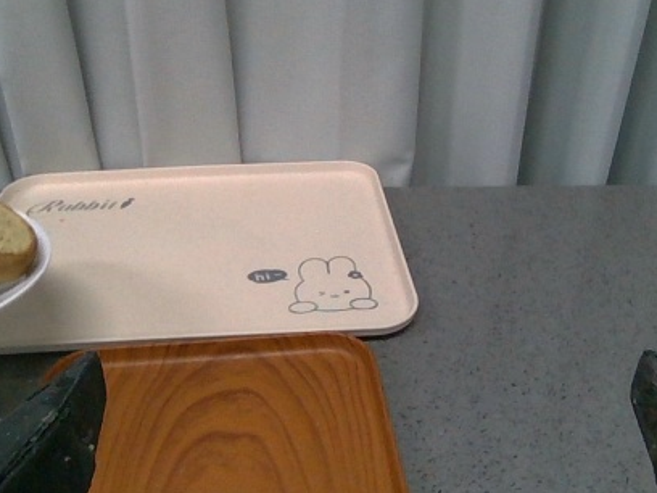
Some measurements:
In terms of depth, which comes first from the camera: the surface at (458, 368) or the surface at (226, 28)?

the surface at (458, 368)

In terms of depth, which comes first from the camera: the surface at (356, 334) or the surface at (446, 149)?

the surface at (356, 334)

In terms of depth, which comes first from the camera: the surface at (495, 95) or the surface at (306, 316)?

the surface at (306, 316)

Let me know the depth of the surface at (176, 256).

~21.8in

Calculate the distance from the surface at (458, 368) to the surface at (356, 334).

~2.9in

